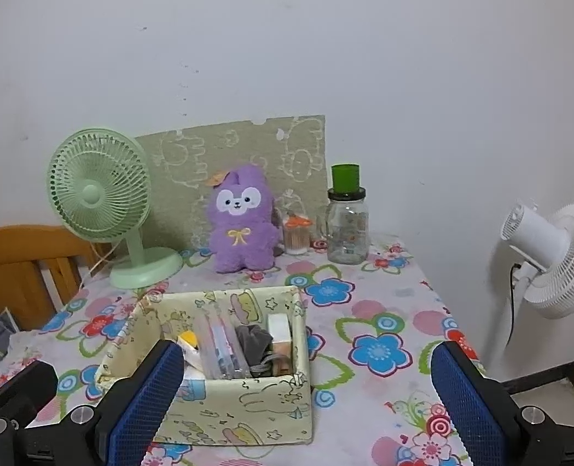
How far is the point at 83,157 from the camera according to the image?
50.0cm

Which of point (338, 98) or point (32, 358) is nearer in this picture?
point (32, 358)

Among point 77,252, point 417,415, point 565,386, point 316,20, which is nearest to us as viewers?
point 417,415

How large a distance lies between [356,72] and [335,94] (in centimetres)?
6.9

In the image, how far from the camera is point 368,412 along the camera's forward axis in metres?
0.310

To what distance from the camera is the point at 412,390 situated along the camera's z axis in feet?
1.076

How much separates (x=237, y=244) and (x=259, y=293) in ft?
0.874

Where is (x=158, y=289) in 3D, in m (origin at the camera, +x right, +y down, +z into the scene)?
(-0.252, 0.108, 0.621)

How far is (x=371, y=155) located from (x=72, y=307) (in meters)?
0.711

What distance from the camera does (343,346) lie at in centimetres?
41.9

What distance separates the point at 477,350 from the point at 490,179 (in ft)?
1.799

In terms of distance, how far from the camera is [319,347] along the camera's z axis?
424mm

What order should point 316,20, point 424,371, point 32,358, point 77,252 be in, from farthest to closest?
point 77,252 → point 316,20 → point 32,358 → point 424,371

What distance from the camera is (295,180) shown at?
2.433 feet

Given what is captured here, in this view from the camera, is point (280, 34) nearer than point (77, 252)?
Yes

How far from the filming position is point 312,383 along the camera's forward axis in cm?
36.1

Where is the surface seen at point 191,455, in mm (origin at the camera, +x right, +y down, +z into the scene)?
(-99, 218, 271)

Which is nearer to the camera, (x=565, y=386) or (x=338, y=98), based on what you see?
(x=338, y=98)

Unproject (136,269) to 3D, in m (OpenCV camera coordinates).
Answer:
(-0.321, 0.073, 0.664)

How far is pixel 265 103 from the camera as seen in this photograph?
68.4cm

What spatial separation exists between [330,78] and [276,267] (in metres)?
0.413

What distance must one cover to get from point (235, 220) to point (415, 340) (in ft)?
1.306

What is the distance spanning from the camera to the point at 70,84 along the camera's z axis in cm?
65.5
